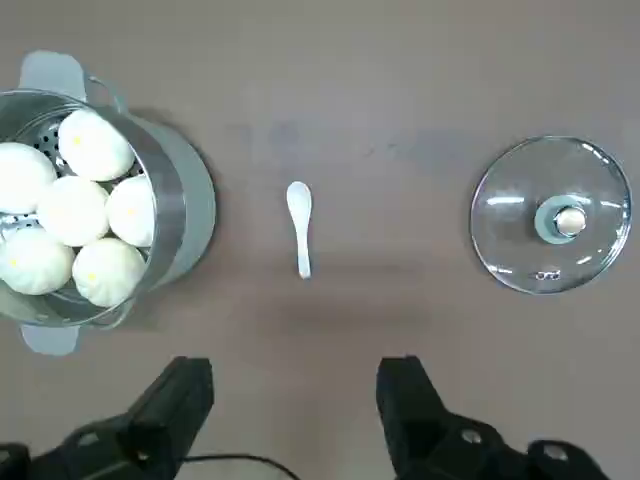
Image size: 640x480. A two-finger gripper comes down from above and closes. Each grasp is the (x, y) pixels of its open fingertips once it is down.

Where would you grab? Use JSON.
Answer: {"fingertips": [[527, 206], [583, 234]]}

